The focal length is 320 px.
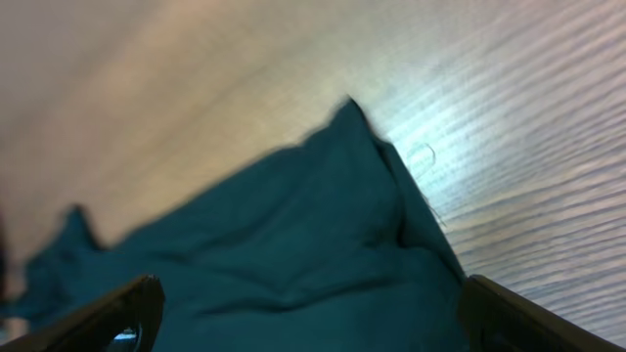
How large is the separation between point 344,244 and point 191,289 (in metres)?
0.194

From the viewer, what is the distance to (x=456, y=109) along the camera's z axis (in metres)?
0.258

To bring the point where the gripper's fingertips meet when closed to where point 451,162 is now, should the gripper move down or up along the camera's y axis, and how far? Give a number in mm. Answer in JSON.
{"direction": "up", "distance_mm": 44}

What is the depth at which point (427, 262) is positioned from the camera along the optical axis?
0.858 ft

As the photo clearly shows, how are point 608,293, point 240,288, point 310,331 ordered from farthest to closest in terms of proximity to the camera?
point 240,288 → point 310,331 → point 608,293

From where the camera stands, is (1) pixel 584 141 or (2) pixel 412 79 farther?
(2) pixel 412 79

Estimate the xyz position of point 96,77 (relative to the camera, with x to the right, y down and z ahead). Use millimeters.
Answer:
(-304, -138, 447)

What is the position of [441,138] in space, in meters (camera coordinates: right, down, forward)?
(0.109, -0.030, 0.262)

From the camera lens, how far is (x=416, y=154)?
0.884 feet

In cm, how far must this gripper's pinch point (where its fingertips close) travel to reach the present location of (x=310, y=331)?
23.7

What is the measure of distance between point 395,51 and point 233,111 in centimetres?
17.9

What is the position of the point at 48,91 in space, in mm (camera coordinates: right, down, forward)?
(-383, -122, 459)

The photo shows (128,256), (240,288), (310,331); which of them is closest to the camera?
(310,331)

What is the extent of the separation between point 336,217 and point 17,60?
17.49 inches

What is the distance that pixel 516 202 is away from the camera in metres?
0.239

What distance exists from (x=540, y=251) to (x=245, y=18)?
1.156 ft

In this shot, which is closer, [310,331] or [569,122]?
[569,122]

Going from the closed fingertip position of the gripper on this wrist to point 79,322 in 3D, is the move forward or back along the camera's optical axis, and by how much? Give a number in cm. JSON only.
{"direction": "back", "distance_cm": 3.2}

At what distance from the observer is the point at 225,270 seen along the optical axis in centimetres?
34.3

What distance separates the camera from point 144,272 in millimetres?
393

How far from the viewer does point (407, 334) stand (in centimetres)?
26.6

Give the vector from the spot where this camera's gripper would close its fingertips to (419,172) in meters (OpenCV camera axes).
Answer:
(0.092, -0.037, 0.173)

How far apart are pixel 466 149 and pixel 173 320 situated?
0.364 m

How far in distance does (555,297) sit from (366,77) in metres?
0.226

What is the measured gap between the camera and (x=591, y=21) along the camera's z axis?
0.738ft

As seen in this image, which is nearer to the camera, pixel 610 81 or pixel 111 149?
pixel 610 81

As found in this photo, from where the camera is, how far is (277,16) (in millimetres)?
331
